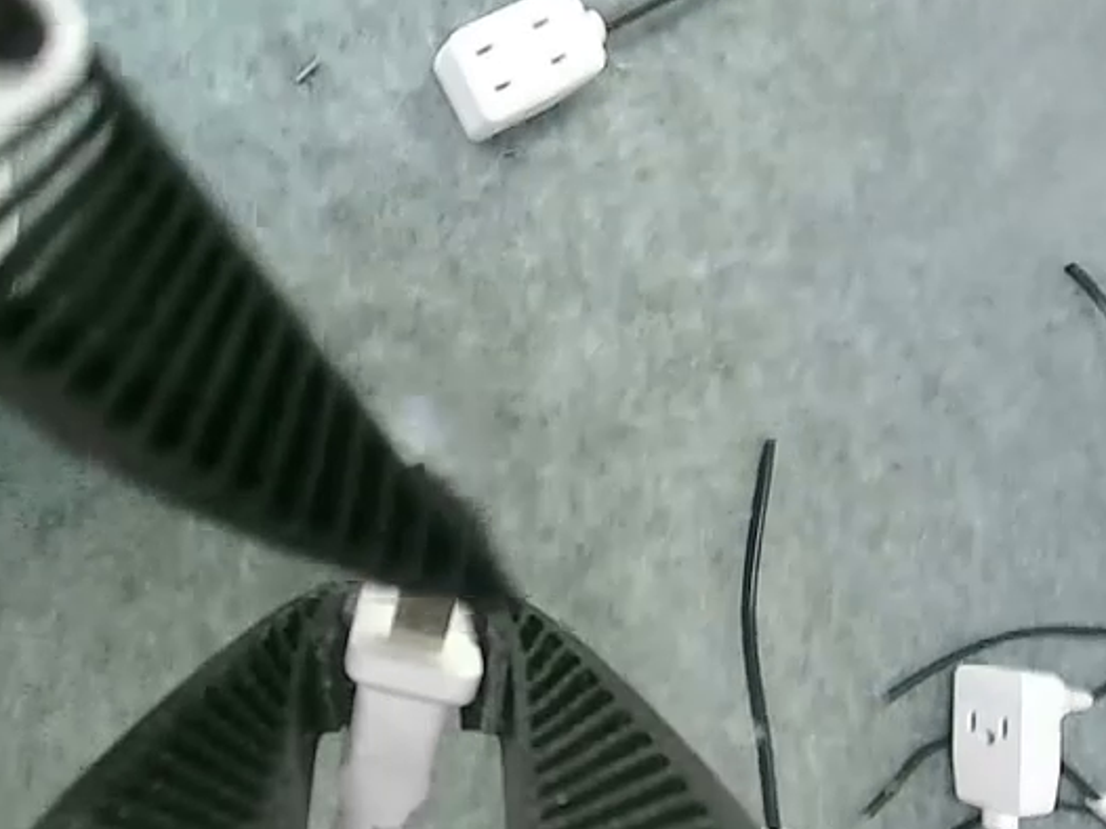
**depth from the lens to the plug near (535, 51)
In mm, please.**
~299 millimeters

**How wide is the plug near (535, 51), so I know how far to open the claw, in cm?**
~3.2 centimeters

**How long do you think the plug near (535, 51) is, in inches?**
~2.2 inches

